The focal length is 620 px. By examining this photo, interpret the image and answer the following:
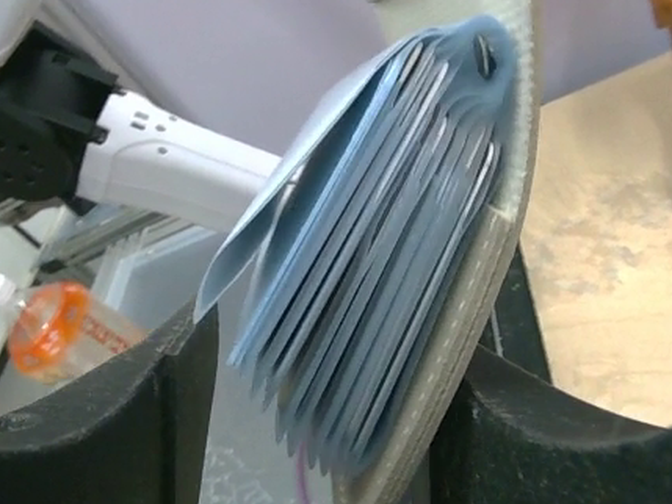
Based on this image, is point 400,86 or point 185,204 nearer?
point 400,86

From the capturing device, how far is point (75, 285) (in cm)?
65.0

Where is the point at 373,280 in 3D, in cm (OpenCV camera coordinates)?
(0.5, 0.4, 8.8)

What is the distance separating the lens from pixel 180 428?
10.4cm

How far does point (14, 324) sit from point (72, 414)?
0.623 meters

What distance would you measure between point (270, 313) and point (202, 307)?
0.143ft

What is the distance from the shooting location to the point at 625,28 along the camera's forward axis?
631mm

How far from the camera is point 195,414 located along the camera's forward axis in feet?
0.378

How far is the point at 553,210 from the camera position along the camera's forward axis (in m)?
0.563

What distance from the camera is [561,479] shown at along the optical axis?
49 mm

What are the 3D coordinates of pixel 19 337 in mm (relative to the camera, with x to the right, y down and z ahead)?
(-322, 87, 609)

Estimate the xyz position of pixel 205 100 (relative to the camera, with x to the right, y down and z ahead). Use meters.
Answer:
(-0.154, -0.179, 0.716)

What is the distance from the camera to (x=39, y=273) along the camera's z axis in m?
1.220

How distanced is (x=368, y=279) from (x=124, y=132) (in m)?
0.323

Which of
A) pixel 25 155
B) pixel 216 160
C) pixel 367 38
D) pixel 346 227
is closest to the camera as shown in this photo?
pixel 346 227

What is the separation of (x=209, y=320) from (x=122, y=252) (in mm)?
896

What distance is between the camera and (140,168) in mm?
377

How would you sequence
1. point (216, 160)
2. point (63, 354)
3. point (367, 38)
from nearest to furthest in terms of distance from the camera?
1. point (216, 160)
2. point (63, 354)
3. point (367, 38)

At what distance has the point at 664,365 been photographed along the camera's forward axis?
1.411 feet

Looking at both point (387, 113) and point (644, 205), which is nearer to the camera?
point (387, 113)

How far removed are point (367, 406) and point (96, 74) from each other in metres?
0.361

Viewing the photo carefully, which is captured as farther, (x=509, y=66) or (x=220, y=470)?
(x=220, y=470)

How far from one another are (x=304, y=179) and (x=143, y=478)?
0.048 metres
